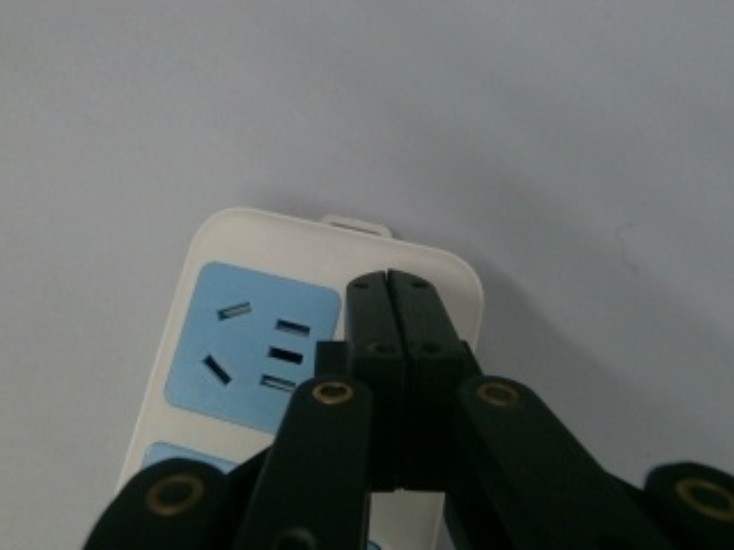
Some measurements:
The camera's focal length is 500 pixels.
camera to the strip near [228, 246] distance pls
Use centimetres. Answer: approximately 11.4 centimetres
Please tell me the depth of the end blue socket near [251, 344] as seen from the camera. Use centimetres. Answer: approximately 10.9 centimetres
Say how far the spot at [407, 287] is from the end blue socket near [251, 344]. Use centimetres. Answer: approximately 3.7 centimetres
Say whether the spot at [407, 287] is located less than 18 centimetres from the camera that shot this. Answer yes or no. Answer: yes
